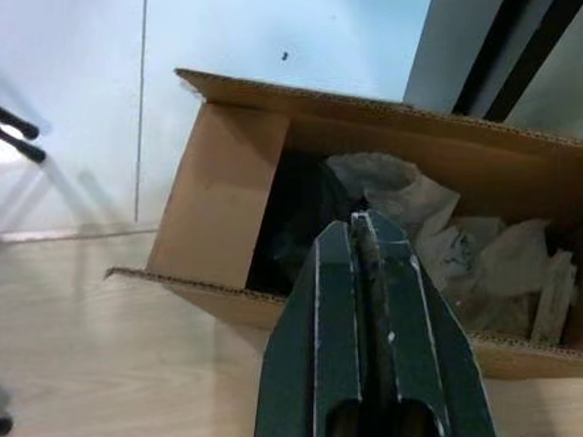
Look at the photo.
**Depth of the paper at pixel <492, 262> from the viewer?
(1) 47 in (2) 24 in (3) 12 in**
(2)

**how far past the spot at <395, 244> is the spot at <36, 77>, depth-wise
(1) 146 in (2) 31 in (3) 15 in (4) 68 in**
(2)

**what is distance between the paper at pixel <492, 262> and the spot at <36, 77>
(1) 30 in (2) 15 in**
(1)

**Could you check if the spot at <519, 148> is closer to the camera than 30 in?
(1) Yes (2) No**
(1)

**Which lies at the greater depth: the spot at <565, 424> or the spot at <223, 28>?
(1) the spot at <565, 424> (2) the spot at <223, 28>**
(2)

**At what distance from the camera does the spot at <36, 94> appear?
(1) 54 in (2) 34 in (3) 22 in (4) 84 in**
(2)

